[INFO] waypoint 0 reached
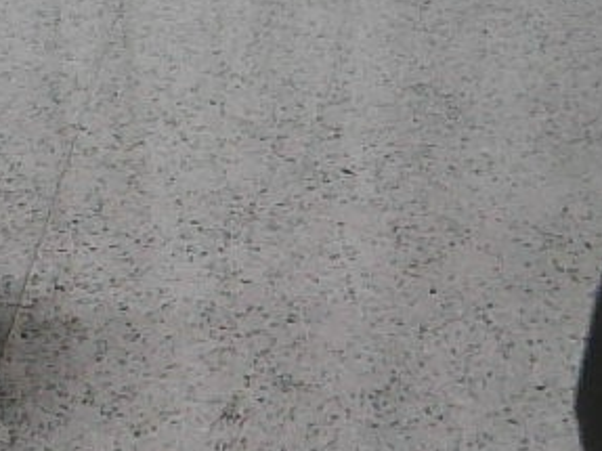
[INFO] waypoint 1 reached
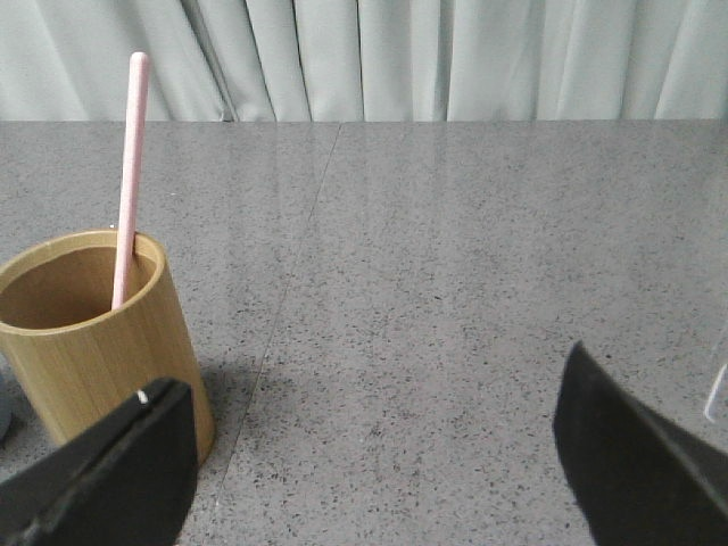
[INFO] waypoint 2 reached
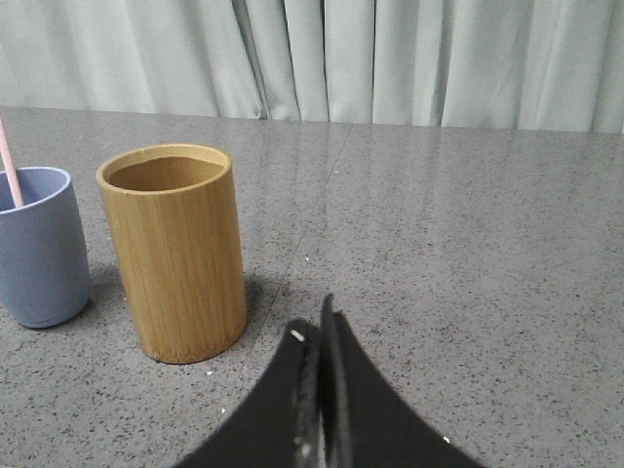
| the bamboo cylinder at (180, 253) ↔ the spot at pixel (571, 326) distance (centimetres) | 28 |
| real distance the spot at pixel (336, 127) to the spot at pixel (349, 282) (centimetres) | 41 |
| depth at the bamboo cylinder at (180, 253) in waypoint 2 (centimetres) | 29 |
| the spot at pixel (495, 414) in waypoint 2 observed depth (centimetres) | 29 |
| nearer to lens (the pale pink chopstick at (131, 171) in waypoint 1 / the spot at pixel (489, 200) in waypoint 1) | pale pink chopstick at (131, 171) in waypoint 1 |
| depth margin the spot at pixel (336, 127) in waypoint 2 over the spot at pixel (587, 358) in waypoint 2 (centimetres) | 44 |
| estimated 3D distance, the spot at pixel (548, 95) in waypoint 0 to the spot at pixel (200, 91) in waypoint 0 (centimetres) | 16 |
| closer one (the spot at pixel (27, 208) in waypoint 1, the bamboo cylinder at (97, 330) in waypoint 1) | bamboo cylinder at (97, 330) in waypoint 1 |
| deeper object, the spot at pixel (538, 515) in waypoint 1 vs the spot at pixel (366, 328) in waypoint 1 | spot at pixel (366, 328) in waypoint 1 |
